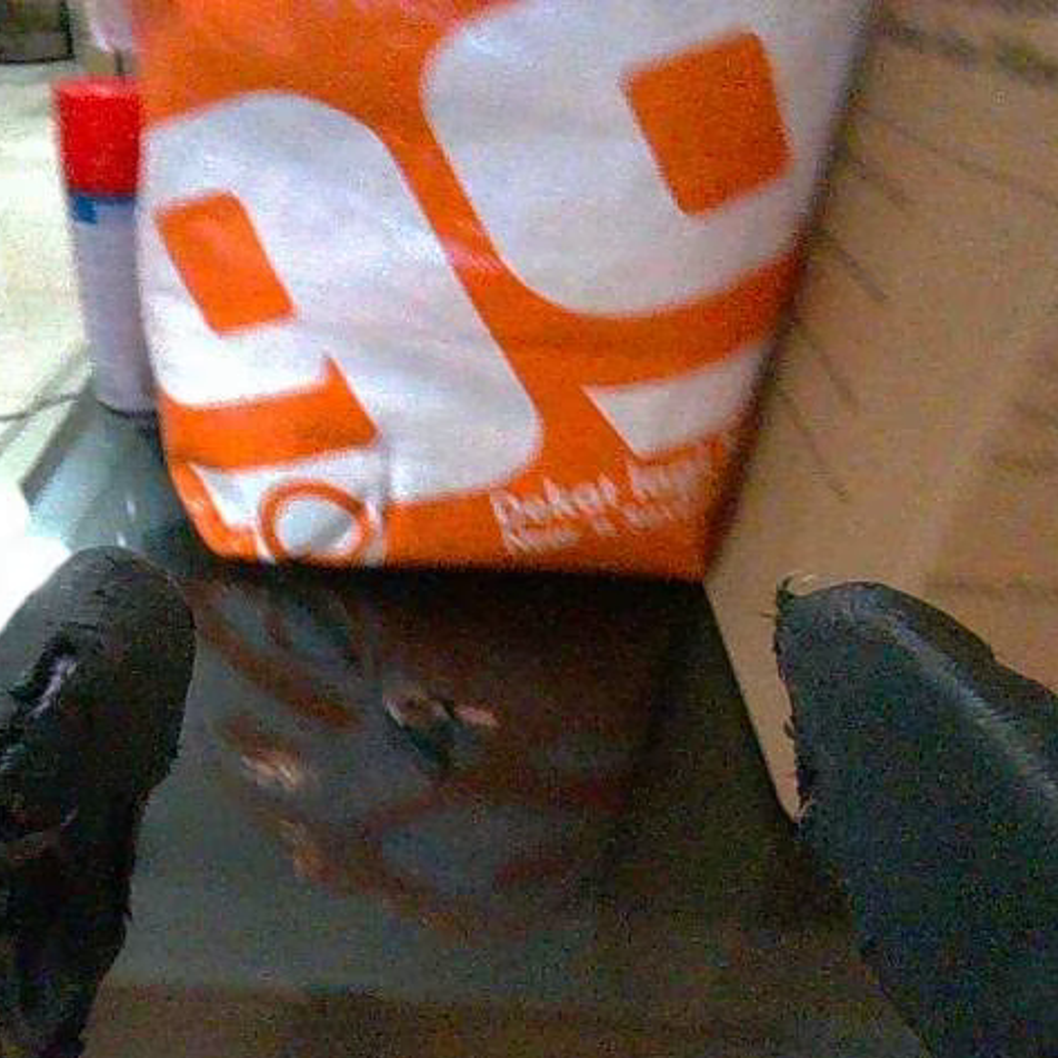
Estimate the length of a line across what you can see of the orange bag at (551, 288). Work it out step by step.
Real span: about 27.4 cm
Edges: (144, 288), (790, 288)
Span in the image = 790 - 144 = 646 px
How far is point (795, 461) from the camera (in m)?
0.353
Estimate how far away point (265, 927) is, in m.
0.299
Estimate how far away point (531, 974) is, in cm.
29.1
